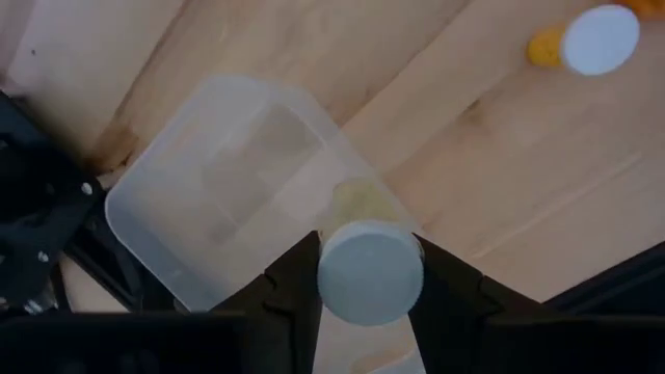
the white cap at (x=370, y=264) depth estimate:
78 mm
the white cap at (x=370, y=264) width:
25 mm
